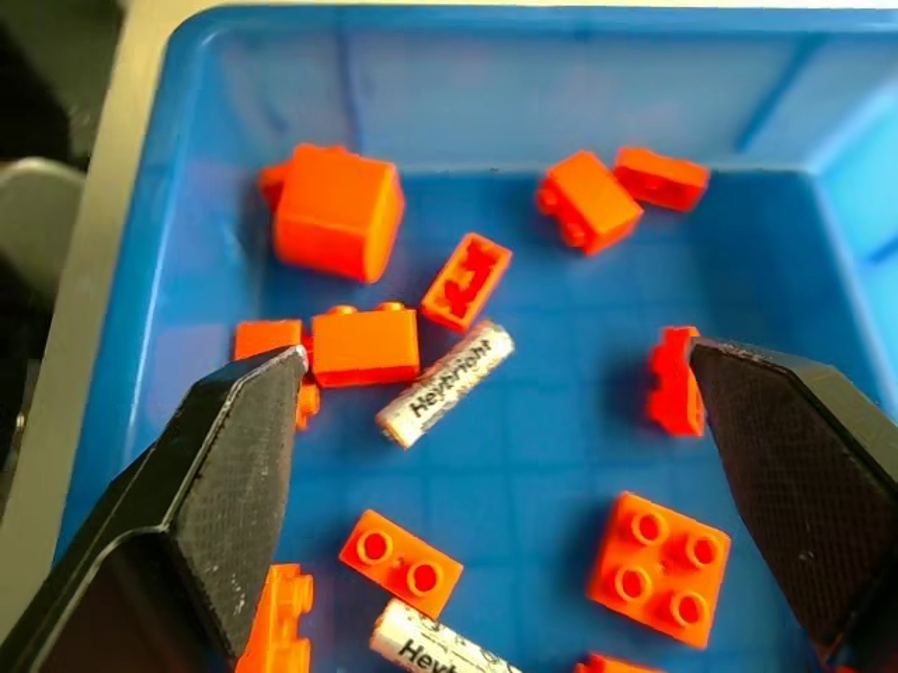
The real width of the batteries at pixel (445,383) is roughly 0.5 inches.
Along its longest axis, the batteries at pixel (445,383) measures 1.9 inches.
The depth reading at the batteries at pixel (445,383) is 6.4 inches.
